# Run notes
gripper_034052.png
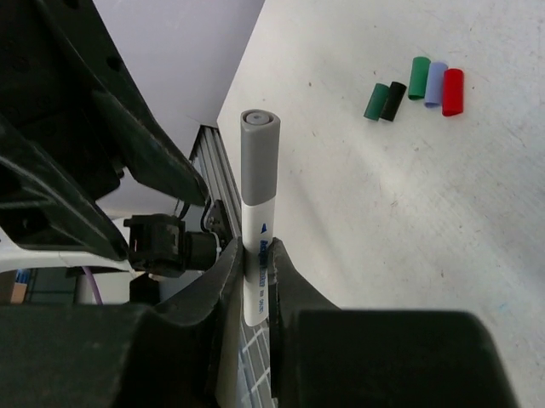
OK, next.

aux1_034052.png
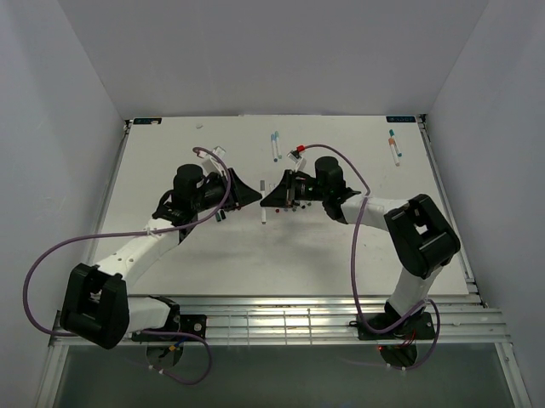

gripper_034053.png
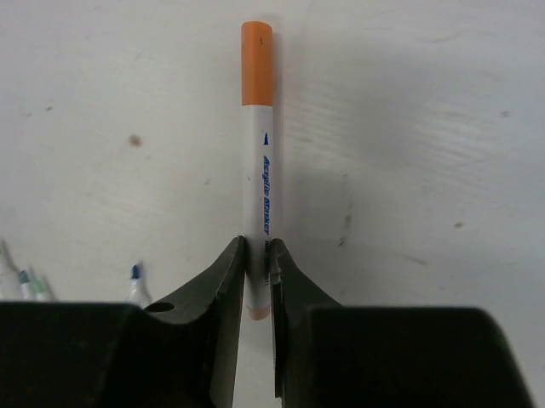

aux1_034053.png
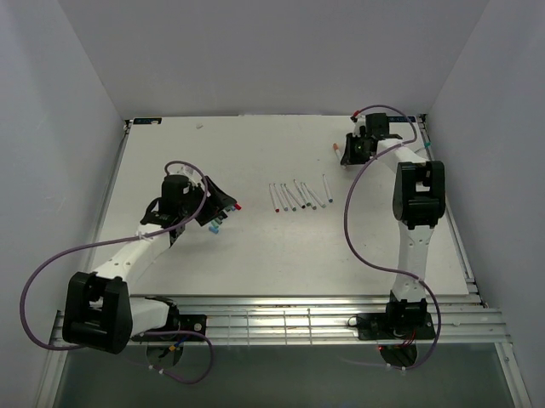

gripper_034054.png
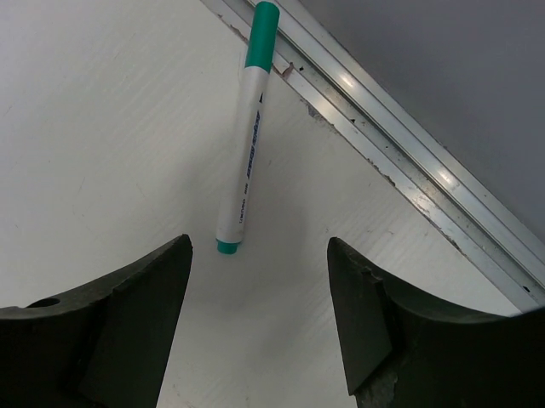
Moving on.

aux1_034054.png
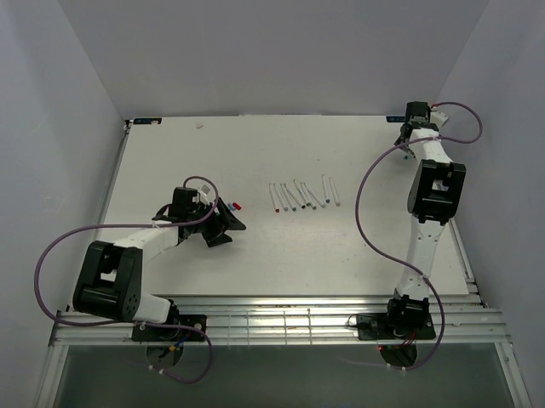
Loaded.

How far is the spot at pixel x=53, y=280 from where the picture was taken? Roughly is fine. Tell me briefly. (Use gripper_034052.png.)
Close to 2.27 m.

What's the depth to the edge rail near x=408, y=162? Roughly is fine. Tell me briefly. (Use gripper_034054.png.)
That's 0.18 m.

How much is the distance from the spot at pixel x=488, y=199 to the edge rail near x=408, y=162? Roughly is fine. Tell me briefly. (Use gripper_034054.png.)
Around 0.05 m, point to point.

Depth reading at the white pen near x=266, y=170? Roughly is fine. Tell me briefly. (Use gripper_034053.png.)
0.14 m or so.

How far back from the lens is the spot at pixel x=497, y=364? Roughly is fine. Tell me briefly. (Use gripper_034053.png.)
Maybe 0.03 m.

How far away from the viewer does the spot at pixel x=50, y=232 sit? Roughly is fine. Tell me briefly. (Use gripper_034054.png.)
It's about 0.17 m away.

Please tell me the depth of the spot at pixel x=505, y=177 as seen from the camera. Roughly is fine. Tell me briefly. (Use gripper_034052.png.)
Maybe 0.20 m.

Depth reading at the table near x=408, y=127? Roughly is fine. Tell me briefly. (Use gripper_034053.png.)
About 0.13 m.

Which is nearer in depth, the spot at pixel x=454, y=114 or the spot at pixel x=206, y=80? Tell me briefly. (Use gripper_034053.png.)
Closer: the spot at pixel x=454, y=114

